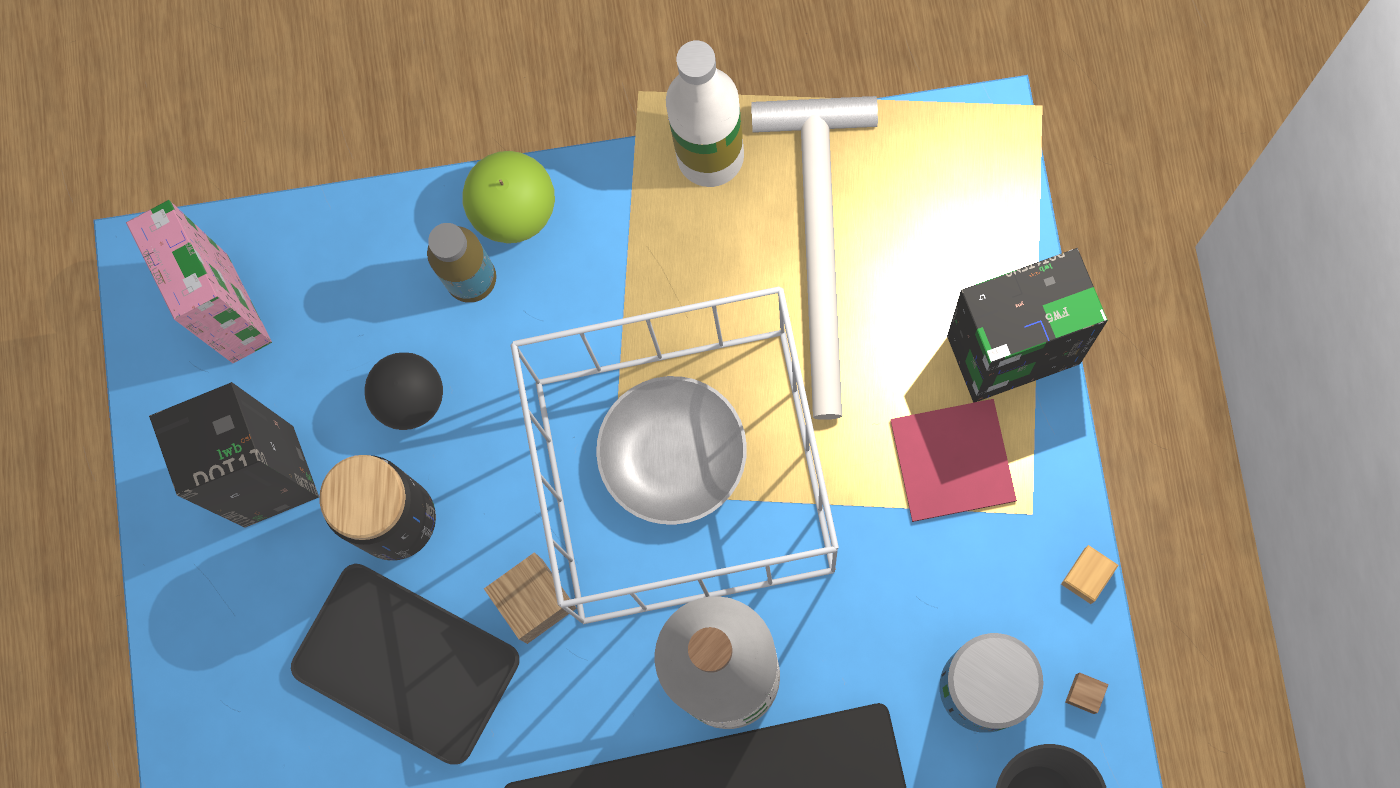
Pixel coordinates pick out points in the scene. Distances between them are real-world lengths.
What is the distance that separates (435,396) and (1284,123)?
94.3 centimetres

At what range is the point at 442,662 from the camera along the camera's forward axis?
5.427 ft

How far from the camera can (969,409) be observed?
1.670 metres

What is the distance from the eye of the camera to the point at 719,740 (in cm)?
162.0

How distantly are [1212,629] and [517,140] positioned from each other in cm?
107.4

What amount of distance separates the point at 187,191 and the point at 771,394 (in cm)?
117.0

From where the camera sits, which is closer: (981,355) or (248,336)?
(981,355)

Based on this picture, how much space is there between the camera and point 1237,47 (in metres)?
2.522

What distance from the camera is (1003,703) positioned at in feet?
4.978

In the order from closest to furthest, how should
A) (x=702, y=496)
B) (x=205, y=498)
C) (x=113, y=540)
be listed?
(x=205, y=498)
(x=702, y=496)
(x=113, y=540)

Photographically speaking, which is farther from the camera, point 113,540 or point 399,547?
point 113,540

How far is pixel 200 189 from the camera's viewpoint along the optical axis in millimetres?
2560

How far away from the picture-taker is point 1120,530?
2406mm

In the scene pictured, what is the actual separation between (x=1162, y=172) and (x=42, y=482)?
1.484 meters

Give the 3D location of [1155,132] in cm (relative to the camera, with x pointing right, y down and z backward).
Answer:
(58.4, -33.6, -250.5)

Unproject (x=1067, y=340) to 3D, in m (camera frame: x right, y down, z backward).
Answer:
(0.291, -0.042, -1.544)

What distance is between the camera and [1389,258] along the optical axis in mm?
1756
